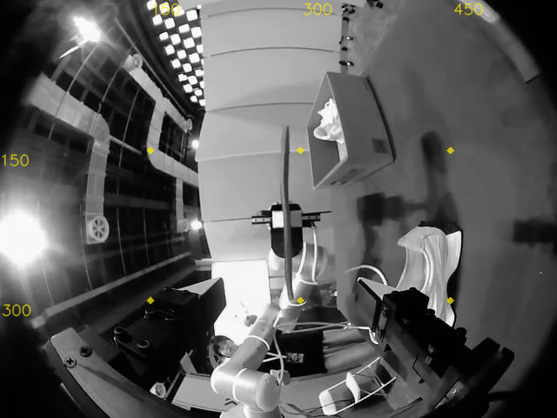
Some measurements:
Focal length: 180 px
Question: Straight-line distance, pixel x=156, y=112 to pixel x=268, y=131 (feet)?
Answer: 12.8 ft

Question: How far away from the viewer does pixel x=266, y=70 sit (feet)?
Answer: 5.5 ft

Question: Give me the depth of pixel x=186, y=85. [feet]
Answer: 11.4 ft

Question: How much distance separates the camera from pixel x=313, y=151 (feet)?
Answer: 2.5 ft

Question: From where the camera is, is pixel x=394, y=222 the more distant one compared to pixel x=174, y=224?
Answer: no

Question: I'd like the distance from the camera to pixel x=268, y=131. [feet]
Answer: 6.1 ft

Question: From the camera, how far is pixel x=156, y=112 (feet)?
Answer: 10.6 ft

